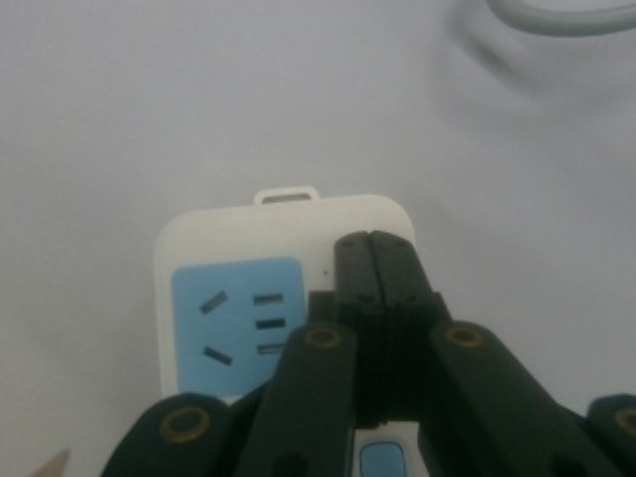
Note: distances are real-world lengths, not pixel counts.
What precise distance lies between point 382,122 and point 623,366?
11.8 cm

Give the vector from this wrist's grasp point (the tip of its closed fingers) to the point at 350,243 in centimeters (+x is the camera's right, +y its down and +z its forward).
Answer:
(-0.4, -0.5, 0.1)

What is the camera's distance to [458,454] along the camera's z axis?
60mm

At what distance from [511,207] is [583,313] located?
4.3cm

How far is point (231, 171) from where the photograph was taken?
14.9cm

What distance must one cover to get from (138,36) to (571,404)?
19.6 centimetres

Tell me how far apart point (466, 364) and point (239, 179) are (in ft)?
0.35

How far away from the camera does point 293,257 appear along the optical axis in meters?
0.12

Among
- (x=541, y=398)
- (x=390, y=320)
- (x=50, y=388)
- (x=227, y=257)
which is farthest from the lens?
(x=50, y=388)

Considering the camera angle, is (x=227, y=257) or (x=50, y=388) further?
(x=50, y=388)

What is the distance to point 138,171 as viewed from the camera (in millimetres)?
149

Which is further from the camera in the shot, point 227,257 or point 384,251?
point 227,257

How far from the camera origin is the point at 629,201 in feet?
0.49

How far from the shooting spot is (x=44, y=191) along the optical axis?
14.8 cm

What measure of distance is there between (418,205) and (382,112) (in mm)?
35

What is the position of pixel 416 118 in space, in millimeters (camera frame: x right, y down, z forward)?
(35, -42, 151)

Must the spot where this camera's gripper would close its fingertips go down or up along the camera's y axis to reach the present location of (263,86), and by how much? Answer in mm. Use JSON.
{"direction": "up", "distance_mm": 60}

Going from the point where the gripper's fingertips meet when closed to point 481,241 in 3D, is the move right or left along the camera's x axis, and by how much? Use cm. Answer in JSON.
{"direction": "right", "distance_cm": 4.4}

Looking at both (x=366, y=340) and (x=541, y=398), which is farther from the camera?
(x=366, y=340)

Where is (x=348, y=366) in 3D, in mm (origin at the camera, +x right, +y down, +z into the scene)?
(5, 19, 64)

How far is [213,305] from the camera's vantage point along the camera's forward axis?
0.378ft

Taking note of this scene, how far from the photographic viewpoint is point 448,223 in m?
0.15

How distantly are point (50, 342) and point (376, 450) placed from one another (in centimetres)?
11.0

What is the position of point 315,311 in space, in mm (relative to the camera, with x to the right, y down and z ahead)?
(-1, 14, 84)

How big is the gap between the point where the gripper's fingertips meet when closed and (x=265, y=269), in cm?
2.7

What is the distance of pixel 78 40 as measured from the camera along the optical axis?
15.4cm

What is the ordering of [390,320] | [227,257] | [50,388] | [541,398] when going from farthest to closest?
[50,388]
[227,257]
[390,320]
[541,398]
